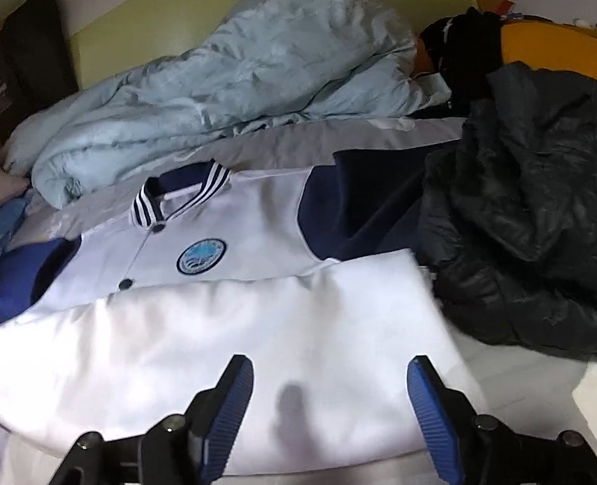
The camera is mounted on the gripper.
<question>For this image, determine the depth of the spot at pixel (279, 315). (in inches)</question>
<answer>About 8 inches.</answer>
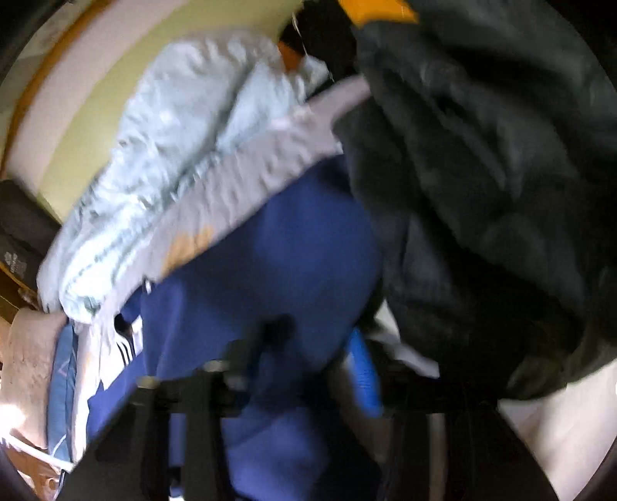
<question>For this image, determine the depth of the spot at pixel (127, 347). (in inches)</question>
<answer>About 12 inches.</answer>
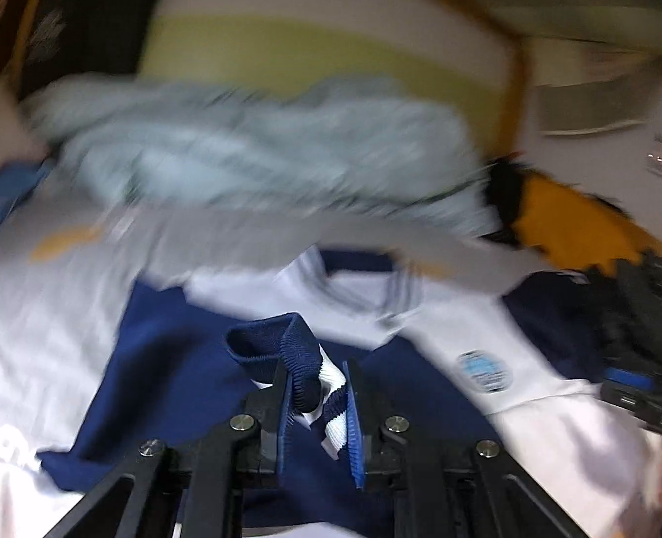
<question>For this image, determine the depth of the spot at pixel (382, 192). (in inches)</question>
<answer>About 26 inches.</answer>
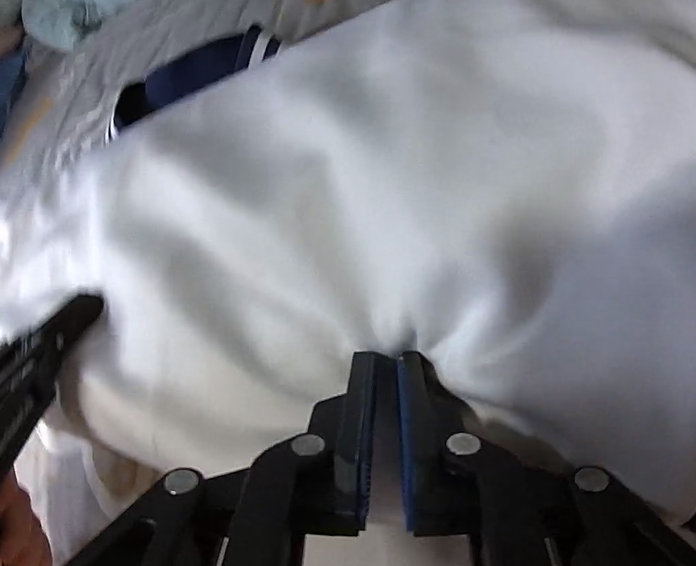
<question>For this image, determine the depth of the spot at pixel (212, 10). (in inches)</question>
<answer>About 13 inches.</answer>
